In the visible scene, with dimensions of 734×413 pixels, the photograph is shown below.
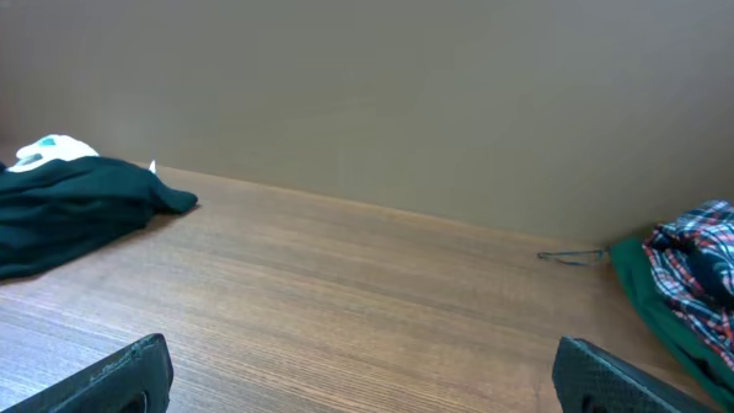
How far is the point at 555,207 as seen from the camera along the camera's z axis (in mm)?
578

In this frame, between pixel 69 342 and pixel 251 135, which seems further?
pixel 251 135

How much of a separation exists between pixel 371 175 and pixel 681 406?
584 millimetres

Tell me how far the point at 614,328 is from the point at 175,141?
0.720 m

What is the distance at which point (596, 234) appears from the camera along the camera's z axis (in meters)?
0.576

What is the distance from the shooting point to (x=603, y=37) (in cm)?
47.6

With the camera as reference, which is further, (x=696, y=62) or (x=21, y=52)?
(x=21, y=52)

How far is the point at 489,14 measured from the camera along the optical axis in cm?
50.0

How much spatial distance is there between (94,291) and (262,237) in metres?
0.192

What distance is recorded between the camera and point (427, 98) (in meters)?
0.565

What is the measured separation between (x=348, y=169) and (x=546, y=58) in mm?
321

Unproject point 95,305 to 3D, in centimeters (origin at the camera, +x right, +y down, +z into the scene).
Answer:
(-26.2, 9.6, 38.5)

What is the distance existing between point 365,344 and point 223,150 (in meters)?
0.473

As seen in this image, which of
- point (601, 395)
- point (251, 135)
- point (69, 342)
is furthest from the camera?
point (251, 135)

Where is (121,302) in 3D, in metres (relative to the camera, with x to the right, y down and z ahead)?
(-0.241, 0.095, 0.391)

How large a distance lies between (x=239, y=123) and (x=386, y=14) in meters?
0.299

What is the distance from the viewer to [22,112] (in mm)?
790

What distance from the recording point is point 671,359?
375 mm

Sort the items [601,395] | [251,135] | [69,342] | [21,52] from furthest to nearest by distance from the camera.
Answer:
[21,52]
[251,135]
[69,342]
[601,395]

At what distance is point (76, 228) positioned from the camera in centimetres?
45.7

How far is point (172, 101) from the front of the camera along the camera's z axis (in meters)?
0.685

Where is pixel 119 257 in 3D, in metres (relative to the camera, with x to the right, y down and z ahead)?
(-0.286, 0.059, 0.462)

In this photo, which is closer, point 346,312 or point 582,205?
point 346,312
